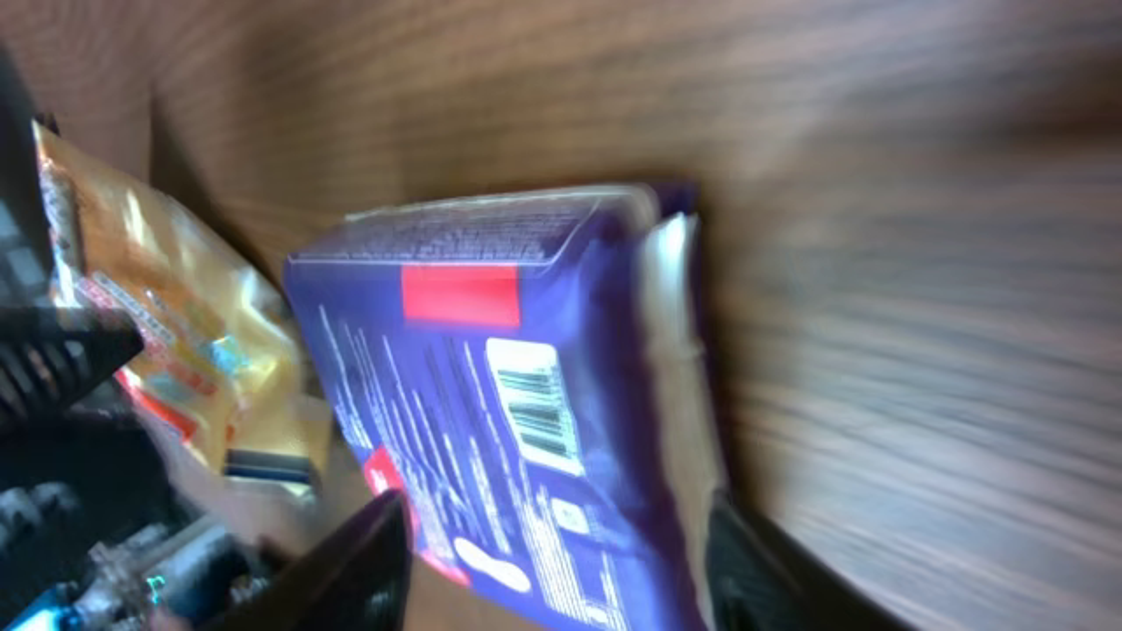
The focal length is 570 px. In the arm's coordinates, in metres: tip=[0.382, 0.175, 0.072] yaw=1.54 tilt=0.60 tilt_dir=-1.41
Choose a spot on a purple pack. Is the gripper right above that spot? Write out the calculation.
Purple pack: pixel (493, 307)
Going straight down, the gripper lands at: (636, 423)
Gap right in the picture ≈ -0.032 m
Gap up in the picture ≈ 0.019 m
Picture right, in the arm's axes = (cos(yaw), sin(yaw)) = (cos(1.54), sin(1.54)) = (0.031, 1.000)
Picture up, in the arm's axes = (-sin(yaw), cos(yaw)) = (-1.000, 0.031)
Move = gap right * picture right + gap up * picture up = -0.032 * (0.031, 1.000) + 0.019 * (-1.000, 0.031) = (-0.020, -0.031) m
Target = tip + move = (0.382, 0.175) + (-0.020, -0.031) = (0.362, 0.144) m
Distance to move = sqrt((-0.020)^2 + (-0.031)^2) = 0.037 m
Lined up (within 0.02 m)? 0.037 >= 0.02, so no
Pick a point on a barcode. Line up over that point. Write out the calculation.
Barcode: pixel (523, 365)
Going straight down, the gripper lands at: (636, 423)
Gap right in the picture ≈ -0.023 m
Gap up in the picture ≈ 0.008 m
Picture right, in the arm's axes = (cos(yaw), sin(yaw)) = (cos(1.54), sin(1.54)) = (0.031, 1.000)
Picture up, in the arm's axes = (-sin(yaw), cos(yaw)) = (-1.000, 0.031)
Move = gap right * picture right + gap up * picture up = -0.023 * (0.031, 1.000) + 0.008 * (-1.000, 0.031) = (-0.009, -0.023) m
Target = tip + move = (0.382, 0.175) + (-0.009, -0.023) = (0.373, 0.152) m
Distance to move = sqrt((-0.009)^2 + (-0.023)^2) = 0.025 m
Lined up to begin with (within 0.02 m)? 0.025 >= 0.02, so no
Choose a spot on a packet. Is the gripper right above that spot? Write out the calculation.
Packet: pixel (213, 377)
Going straight down, the gripper lands at: (636, 423)
Gap right in the picture ≈ -0.241 m
Gap up in the picture ≈ -0.099 m, ignoring height (the point only appears above the landing spot because of the viewpoint)
Picture right, in the arm's axes = (cos(yaw), sin(yaw)) = (cos(1.54), sin(1.54)) = (0.031, 1.000)
Picture up, in the arm's axes = (-sin(yaw), cos(yaw)) = (-1.000, 0.031)
Move = gap right * picture right + gap up * picture up = -0.241 * (0.031, 1.000) + (-0.099) * (-1.000, 0.031) = (0.092, -0.244) m
Target = tip + move = (0.382, 0.175) + (0.092, -0.244) = (0.474, -0.069) m
Distance to move = sqrt(0.092^2 + (-0.244)^2) = 0.261 m
Lined up (within 0.02 m)? 0.261 >= 0.02, so no
